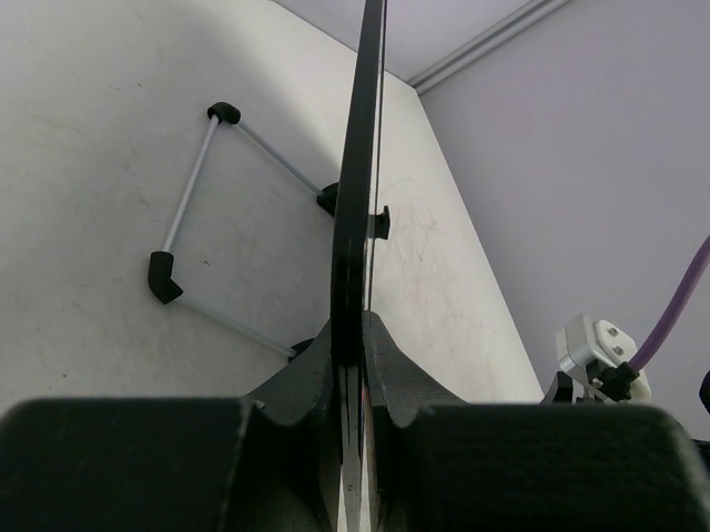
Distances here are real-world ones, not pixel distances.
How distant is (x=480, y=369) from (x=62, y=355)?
457 millimetres

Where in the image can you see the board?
(357,166)

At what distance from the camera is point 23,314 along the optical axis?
0.162 m

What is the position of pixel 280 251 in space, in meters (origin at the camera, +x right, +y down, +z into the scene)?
(-0.053, -0.015, 0.299)

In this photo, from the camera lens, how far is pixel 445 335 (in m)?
0.478

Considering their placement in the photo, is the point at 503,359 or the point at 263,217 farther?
the point at 503,359

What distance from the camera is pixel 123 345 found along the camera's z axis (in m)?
0.188

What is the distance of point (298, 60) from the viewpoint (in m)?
0.435

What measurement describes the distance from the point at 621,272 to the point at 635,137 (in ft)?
0.696

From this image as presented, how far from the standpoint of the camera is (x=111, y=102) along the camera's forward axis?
0.230 meters

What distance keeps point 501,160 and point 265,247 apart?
609 mm

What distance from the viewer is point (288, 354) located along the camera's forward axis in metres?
0.267

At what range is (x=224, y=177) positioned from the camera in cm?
28.0

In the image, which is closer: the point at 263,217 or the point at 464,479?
the point at 464,479

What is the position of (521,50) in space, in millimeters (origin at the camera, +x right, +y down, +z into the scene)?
(281, -380, 736)

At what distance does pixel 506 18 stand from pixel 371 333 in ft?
2.605

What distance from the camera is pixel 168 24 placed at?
292mm

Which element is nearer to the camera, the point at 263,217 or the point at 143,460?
the point at 143,460
